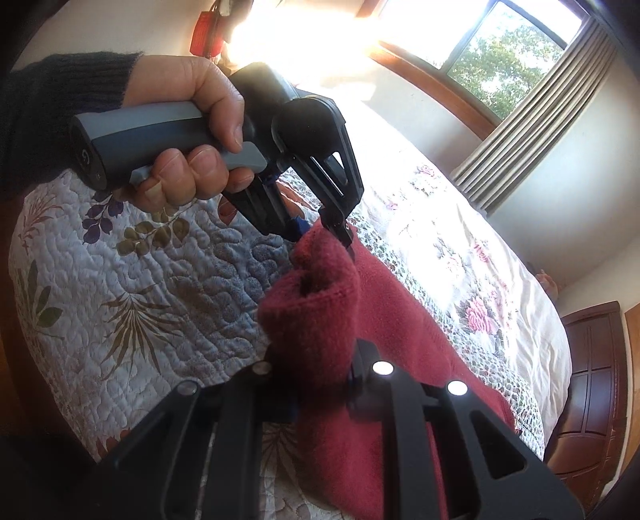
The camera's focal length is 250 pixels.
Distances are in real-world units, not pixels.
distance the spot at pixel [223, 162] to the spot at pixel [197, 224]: 0.155 m.
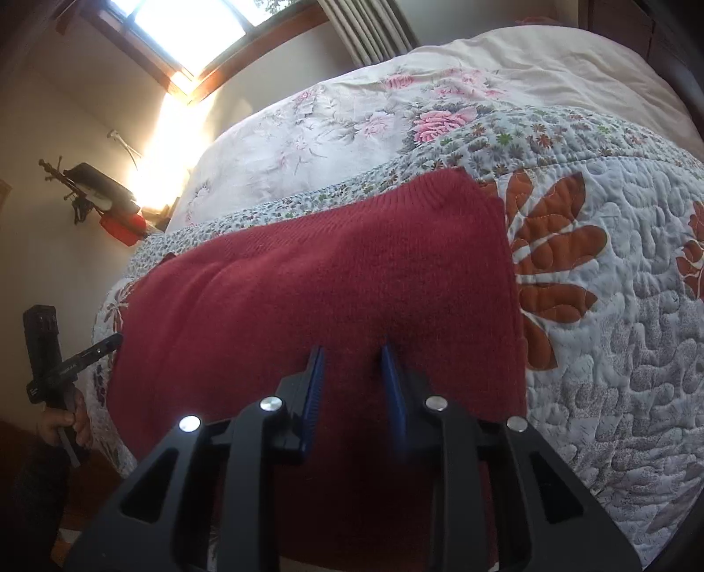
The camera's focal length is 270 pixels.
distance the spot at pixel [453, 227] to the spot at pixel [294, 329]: 0.101 m.
